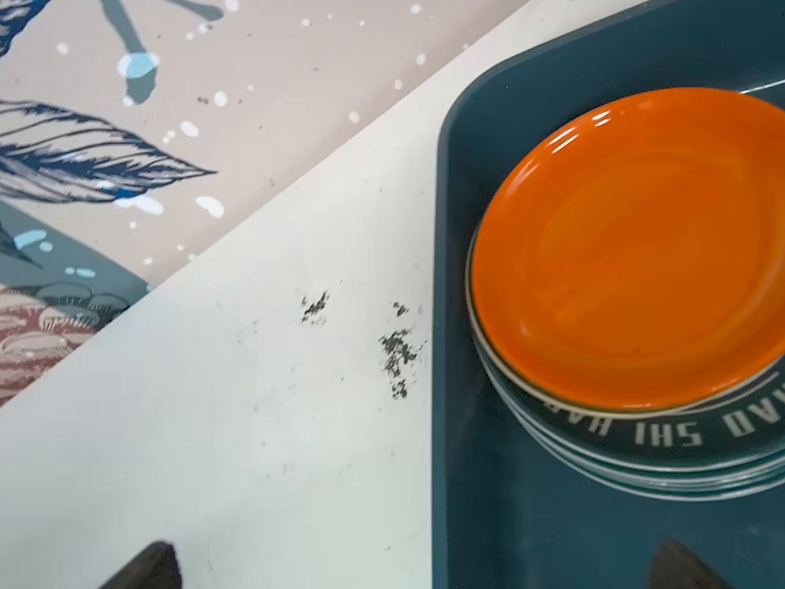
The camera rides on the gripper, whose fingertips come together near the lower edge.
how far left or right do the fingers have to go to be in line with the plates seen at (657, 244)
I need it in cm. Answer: right by 11.3cm
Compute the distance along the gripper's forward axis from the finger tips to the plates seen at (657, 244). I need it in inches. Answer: 5.6in
